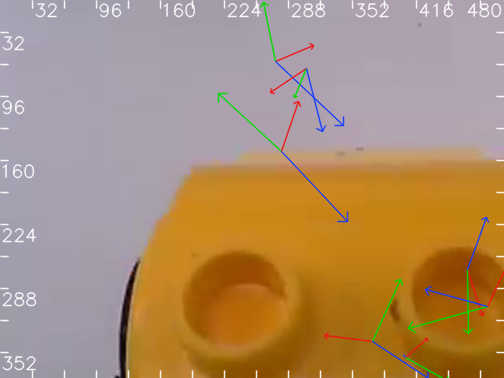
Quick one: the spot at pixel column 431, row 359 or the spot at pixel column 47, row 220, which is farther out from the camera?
spot at pixel column 47, row 220
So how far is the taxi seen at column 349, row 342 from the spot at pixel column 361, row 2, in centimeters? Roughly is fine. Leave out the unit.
10
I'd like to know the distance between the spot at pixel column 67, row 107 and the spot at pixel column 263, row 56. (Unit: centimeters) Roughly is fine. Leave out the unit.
4
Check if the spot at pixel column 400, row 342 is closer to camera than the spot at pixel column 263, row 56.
Yes.
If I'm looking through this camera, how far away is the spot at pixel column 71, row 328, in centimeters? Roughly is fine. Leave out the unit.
12
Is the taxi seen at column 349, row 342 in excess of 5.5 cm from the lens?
Yes.
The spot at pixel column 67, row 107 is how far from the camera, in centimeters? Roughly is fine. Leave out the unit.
15
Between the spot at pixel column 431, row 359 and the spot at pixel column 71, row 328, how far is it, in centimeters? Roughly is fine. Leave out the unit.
7
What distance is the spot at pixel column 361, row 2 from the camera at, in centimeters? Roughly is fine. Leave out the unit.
16
